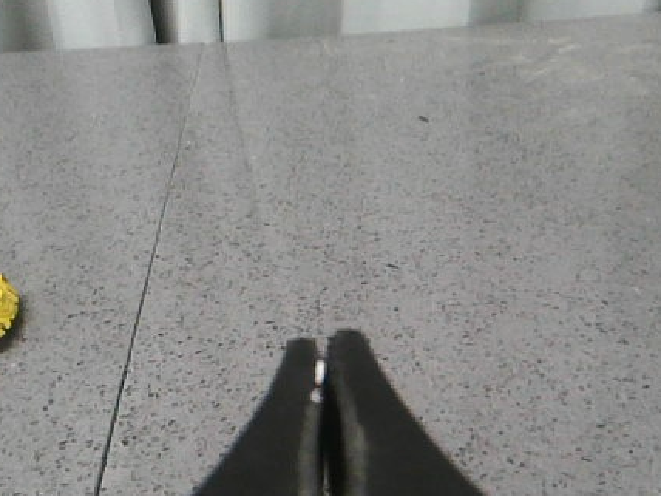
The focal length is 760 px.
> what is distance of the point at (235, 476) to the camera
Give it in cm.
7.8 centimeters.
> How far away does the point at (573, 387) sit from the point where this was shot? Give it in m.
0.311 meters.
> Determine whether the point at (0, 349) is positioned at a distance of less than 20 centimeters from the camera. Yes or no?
No.
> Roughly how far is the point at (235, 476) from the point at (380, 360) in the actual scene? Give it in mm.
252 millimeters.
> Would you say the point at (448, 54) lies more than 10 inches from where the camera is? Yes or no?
Yes.
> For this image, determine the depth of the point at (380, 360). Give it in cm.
32.7 centimeters.
